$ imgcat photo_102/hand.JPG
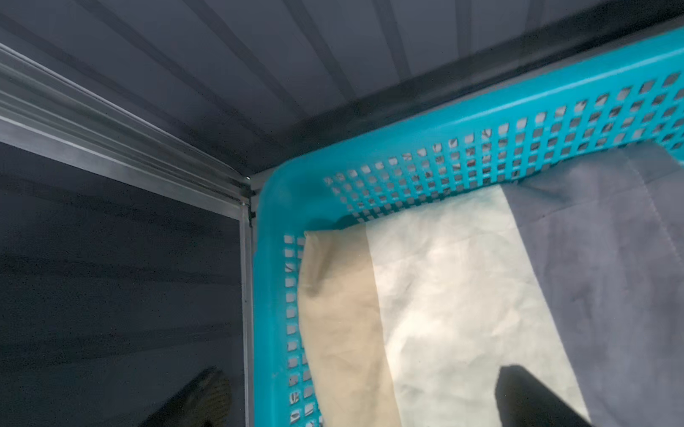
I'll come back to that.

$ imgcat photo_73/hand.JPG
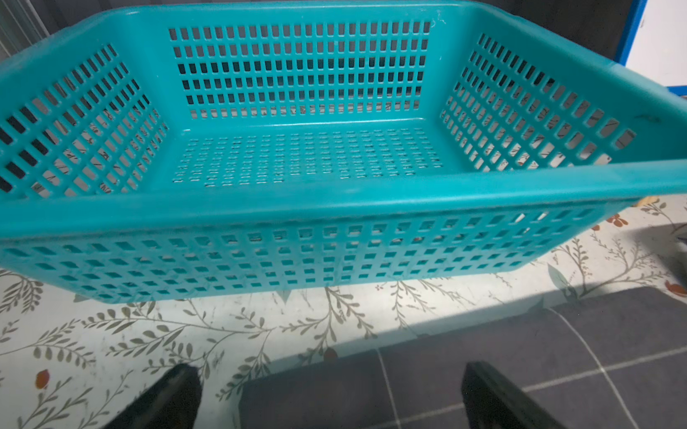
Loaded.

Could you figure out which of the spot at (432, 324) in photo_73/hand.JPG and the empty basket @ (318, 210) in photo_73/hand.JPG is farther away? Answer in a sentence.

The spot at (432, 324) in photo_73/hand.JPG lies farther out.

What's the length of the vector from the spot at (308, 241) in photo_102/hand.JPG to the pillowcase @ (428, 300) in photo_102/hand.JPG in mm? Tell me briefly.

Looks like 104 millimetres.

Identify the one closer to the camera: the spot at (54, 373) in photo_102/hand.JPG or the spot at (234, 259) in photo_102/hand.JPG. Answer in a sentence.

The spot at (54, 373) in photo_102/hand.JPG is closest.

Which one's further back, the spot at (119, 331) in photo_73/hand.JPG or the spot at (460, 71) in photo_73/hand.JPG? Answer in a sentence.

It would be the spot at (460, 71) in photo_73/hand.JPG.

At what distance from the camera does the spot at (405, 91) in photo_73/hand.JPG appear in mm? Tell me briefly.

306 millimetres from the camera.

